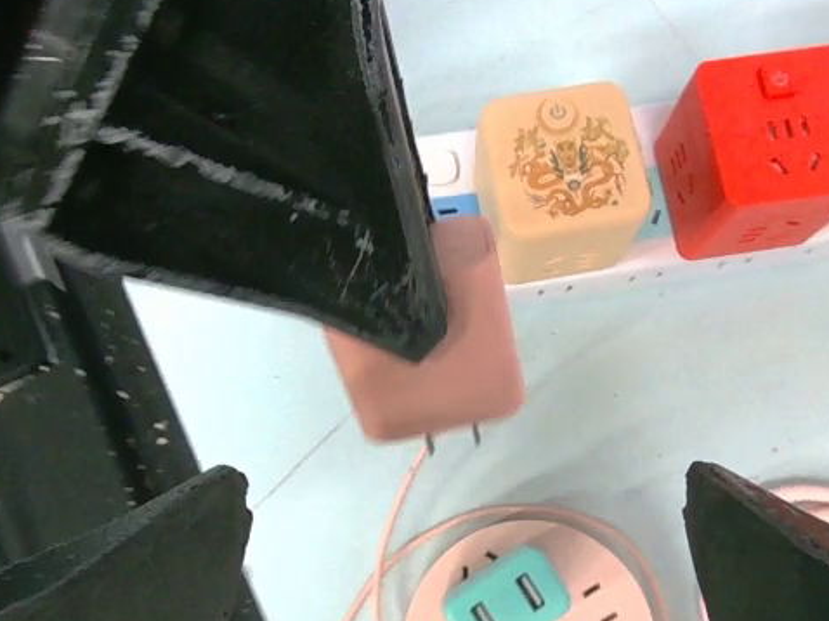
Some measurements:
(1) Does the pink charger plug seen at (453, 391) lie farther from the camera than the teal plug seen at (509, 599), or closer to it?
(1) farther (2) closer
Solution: 2
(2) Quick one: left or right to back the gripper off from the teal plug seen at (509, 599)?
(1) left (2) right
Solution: 1
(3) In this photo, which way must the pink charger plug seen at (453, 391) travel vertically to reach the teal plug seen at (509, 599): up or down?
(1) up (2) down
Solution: 2
